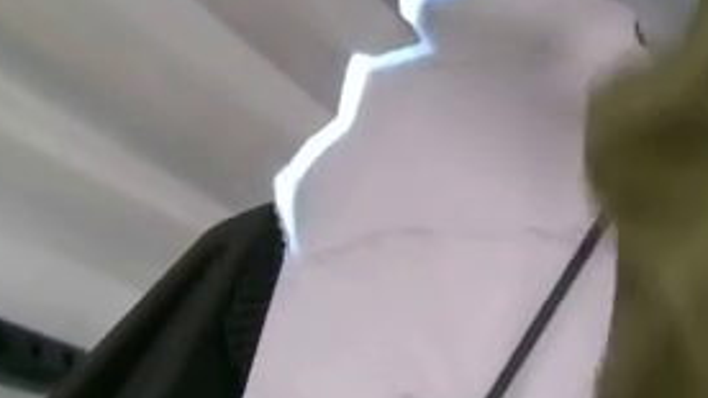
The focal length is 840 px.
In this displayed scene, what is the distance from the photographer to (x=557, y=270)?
118.5 cm

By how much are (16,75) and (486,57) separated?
70.4 cm

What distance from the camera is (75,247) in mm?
1317

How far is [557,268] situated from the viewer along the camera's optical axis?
118.7 centimetres

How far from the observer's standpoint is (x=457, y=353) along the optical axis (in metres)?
1.220

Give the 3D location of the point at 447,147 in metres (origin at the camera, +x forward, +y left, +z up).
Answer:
(1.397, -0.160, 0.085)

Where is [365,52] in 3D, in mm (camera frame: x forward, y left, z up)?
(1542, -29, 261)

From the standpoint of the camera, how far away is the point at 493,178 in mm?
1322

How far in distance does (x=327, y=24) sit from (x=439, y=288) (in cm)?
50.0

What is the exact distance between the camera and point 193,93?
1359 mm

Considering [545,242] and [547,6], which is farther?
[547,6]

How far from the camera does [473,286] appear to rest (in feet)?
4.126

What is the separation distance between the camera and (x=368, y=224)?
142.1 centimetres

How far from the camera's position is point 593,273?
115.0cm

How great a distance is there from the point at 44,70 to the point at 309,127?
0.464 meters

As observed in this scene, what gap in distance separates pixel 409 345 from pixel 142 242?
0.448m

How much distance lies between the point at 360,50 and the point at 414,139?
8.11 inches

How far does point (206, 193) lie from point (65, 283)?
0.247 m

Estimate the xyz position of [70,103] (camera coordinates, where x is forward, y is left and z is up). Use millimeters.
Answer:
(1219, 366, 124)

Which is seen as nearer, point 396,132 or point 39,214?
point 39,214

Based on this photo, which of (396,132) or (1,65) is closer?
(1,65)
